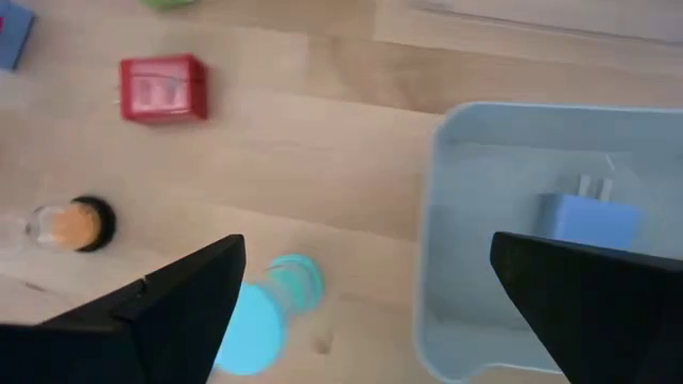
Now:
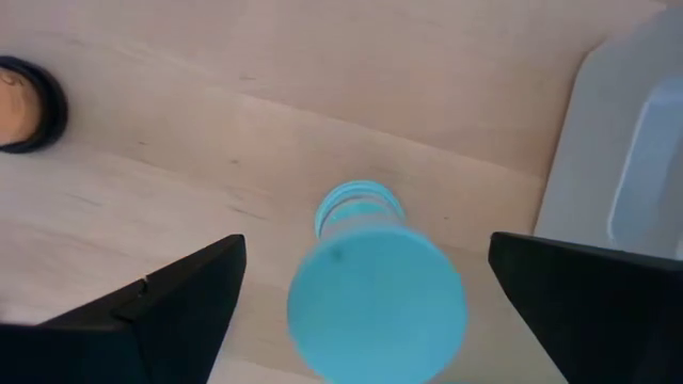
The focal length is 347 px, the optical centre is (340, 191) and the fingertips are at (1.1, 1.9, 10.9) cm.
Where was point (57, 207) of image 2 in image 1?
[106, 285]
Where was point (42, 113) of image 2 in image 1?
[101, 228]
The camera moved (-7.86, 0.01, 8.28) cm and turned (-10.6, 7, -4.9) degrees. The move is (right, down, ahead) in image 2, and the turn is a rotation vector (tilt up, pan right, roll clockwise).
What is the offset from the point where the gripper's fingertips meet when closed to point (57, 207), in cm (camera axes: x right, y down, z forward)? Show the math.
Same point in image 1: (106, 285)
Lens distortion: small, but there's too little parallax to triangulate reliably
Depth ≈ 17.8 cm
Right of the camera ≈ -14.7 cm
Down from the camera ≈ 0.8 cm
From the fingertips = (right, down, depth) - fingertips = (-14.7, 0.8, 17.8) - (1.1, 1.9, 10.9) = (-15.8, -1.1, 6.9) cm
Between the fingers? no
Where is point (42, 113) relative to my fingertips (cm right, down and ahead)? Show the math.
Same point in image 1: (101, 228)
Lens distortion: small, but there's too little parallax to triangulate reliably
Depth ≈ 16.0 cm
Right of the camera ≈ -14.0 cm
Down from the camera ≈ -3.6 cm
From the fingertips = (right, down, depth) - fingertips = (-14.0, -3.6, 16.0) - (1.1, 1.9, 10.9) = (-15.1, -5.5, 5.1) cm
Between the fingers? no
